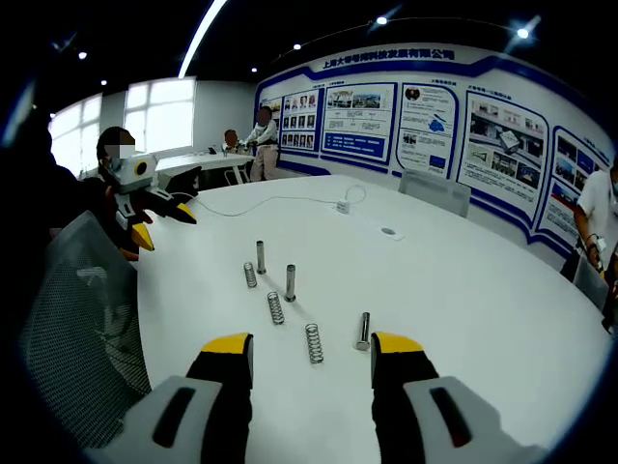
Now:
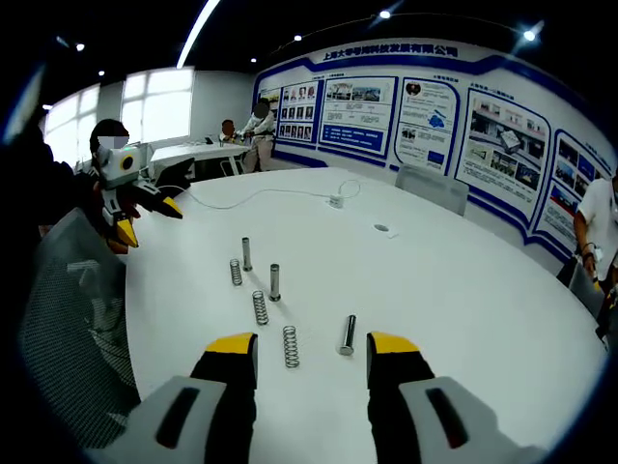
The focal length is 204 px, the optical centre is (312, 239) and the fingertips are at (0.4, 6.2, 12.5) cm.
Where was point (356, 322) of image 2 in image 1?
[370, 319]
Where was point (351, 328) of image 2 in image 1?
[366, 324]
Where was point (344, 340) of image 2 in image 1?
[360, 336]
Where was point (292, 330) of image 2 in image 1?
[314, 327]
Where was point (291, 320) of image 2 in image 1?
[308, 319]
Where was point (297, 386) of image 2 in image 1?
[308, 384]
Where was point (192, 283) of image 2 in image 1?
[206, 286]
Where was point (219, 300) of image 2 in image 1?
[234, 302]
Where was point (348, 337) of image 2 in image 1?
[363, 333]
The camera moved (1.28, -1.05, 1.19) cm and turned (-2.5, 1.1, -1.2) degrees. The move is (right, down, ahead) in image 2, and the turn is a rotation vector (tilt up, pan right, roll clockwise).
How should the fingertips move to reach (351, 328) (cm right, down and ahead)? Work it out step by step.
In image 1: (366, 324)
Lens distortion: too large to triangulate
Depth ≈ 23.7 cm
Right of the camera ≈ 5.0 cm
Down from the camera ≈ 11.2 cm
From the fingertips = (right, down, depth) - fingertips = (5.0, 11.2, 23.7) - (0.4, 6.2, 12.5) = (4.6, 5.0, 11.2) cm
Between the fingers? no
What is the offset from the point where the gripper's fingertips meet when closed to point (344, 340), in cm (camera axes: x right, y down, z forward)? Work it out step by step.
In image 1: (360, 336)
Lens distortion: small
Without the rotation = (360, 336) rotated by (2.5, -1.1, 1.2) degrees = (353, 326)
Shift in y = 326 - 340 = -14 px
Pixels from centre = 326 - 239 = 87 px
Depth = (focal length × move down - pixels from centre × move ahead) / shift = (204 × (-1.05) - 87 × 1.19) / (-14) = (-214.2 - 103.53) / (-14) = -317.73 / (-14) = 22.7 cm
Right of the camera ≈ 3.9 cm
Down from the camera ≈ 12.5 cm
From the fingertips = (right, down, depth) - fingertips = (3.9, 12.5, 22.7) - (0.4, 6.2, 12.5) = (3.5, 6.3, 10.2) cm
Between the fingers? no
